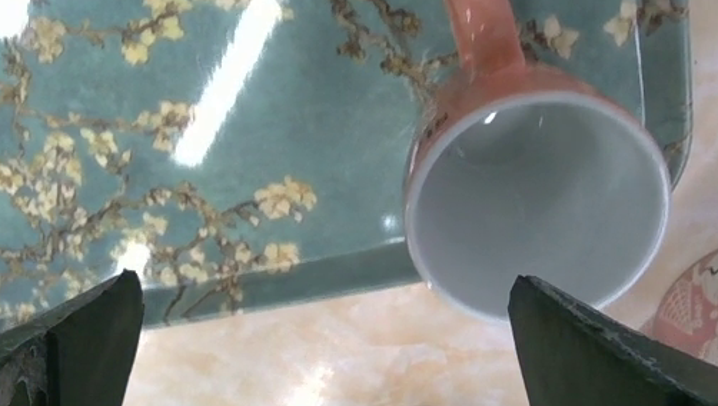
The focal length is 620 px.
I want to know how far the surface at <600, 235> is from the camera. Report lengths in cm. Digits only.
17.9
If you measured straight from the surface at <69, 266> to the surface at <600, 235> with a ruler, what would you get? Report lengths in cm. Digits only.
23.4
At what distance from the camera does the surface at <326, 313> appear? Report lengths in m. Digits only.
0.295
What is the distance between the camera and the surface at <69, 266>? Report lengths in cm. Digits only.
28.7
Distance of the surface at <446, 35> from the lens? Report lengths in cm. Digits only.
22.9
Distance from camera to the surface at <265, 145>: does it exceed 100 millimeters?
yes
